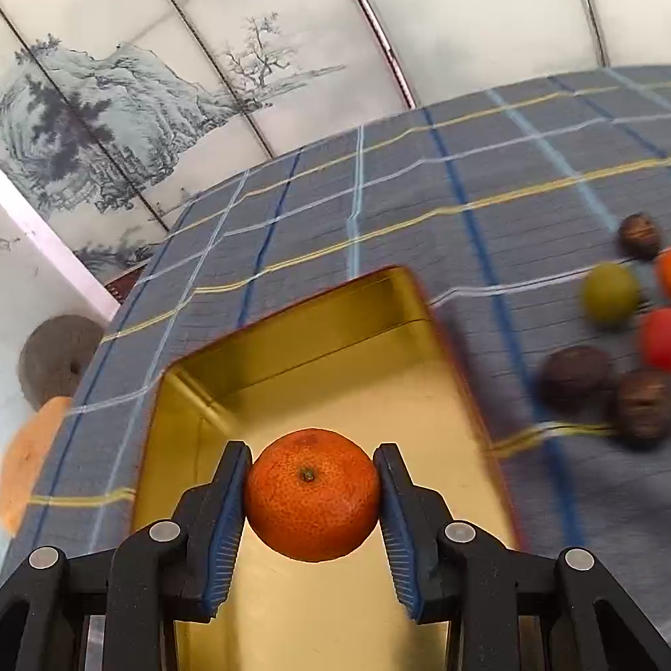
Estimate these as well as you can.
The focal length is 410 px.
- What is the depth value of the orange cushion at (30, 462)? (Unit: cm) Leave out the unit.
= 70.8
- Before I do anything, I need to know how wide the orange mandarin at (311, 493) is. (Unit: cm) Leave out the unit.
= 3.4
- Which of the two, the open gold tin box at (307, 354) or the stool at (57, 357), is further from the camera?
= stool
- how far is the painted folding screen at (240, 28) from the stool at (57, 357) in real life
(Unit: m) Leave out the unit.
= 1.312
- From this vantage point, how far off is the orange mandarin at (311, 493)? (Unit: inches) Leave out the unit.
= 3.6
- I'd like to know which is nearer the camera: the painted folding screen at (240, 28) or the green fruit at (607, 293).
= green fruit
